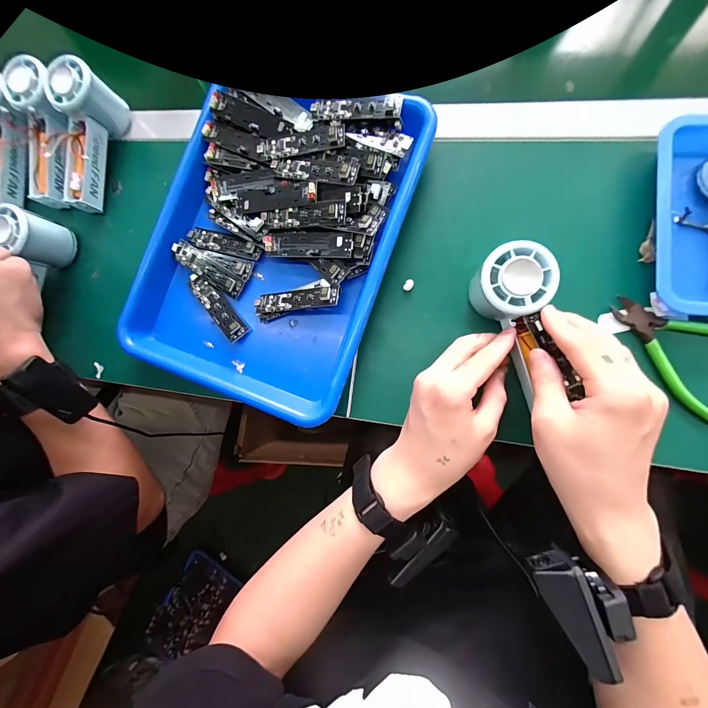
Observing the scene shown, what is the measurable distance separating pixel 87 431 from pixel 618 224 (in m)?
0.572

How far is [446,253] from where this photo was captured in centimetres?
31.9

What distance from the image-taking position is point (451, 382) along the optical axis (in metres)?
0.242

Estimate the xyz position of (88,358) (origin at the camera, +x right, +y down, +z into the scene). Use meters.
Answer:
(-0.309, 0.006, 0.372)

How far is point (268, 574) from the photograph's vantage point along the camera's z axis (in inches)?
11.87

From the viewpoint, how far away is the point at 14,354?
309mm

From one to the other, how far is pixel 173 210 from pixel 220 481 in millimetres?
607

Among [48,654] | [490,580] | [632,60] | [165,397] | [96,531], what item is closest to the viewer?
[490,580]

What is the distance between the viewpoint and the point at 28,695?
816 mm

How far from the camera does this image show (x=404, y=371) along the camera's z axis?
318mm

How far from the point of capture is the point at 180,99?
471 millimetres

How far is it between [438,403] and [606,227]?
0.841 feet

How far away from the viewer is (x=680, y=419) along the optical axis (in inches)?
10.82

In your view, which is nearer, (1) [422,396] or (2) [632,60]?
(1) [422,396]

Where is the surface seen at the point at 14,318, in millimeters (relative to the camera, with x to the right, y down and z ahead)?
(-337, -35, 318)

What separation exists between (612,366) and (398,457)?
0.543 ft

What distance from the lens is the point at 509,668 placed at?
269 mm

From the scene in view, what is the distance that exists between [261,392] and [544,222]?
349 mm

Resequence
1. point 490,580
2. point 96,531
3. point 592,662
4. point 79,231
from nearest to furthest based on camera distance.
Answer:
point 592,662 → point 490,580 → point 96,531 → point 79,231

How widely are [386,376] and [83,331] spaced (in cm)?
36.9

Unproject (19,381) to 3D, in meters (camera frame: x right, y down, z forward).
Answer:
(-0.302, 0.025, 0.289)

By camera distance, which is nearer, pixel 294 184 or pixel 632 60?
pixel 294 184

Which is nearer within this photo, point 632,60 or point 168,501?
point 168,501
